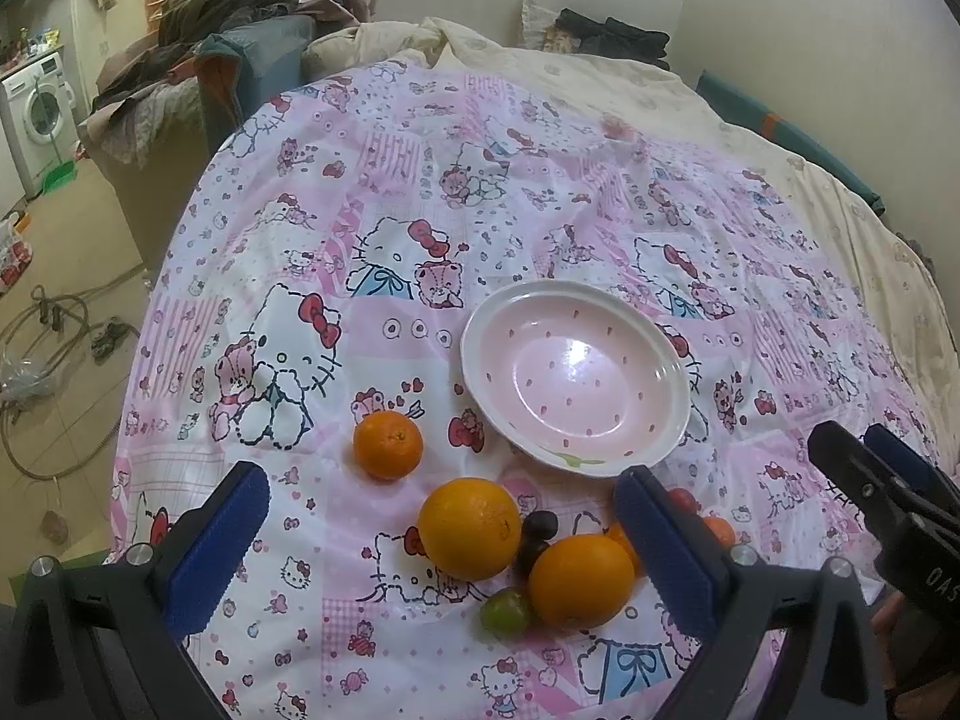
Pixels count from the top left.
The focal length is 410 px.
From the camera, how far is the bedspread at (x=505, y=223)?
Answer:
~433 millimetres
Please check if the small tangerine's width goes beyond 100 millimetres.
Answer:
no
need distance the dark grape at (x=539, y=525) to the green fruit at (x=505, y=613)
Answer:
~64 millimetres
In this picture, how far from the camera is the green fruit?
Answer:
~193 millimetres
